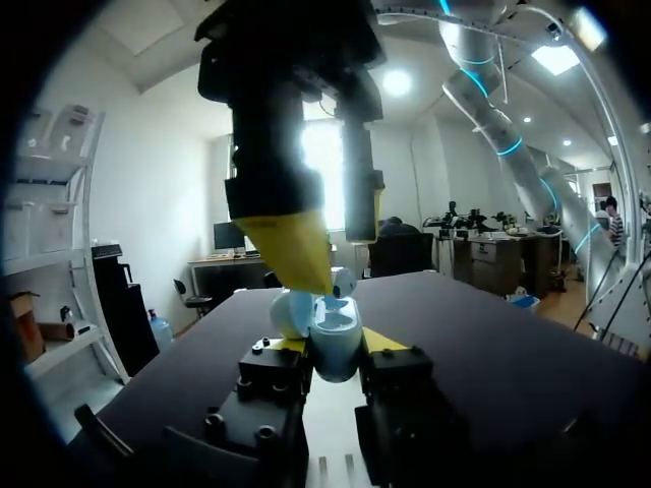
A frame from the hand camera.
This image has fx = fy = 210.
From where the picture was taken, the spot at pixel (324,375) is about 9.7 centimeters away.
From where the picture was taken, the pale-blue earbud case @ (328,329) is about 9.5 centimeters away.
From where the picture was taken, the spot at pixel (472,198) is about 244.2 centimeters away.
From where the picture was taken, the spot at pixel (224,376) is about 21.7 centimeters away.
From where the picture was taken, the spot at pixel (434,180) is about 269.9 centimeters away.
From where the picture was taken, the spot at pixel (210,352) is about 27.5 centimeters away.
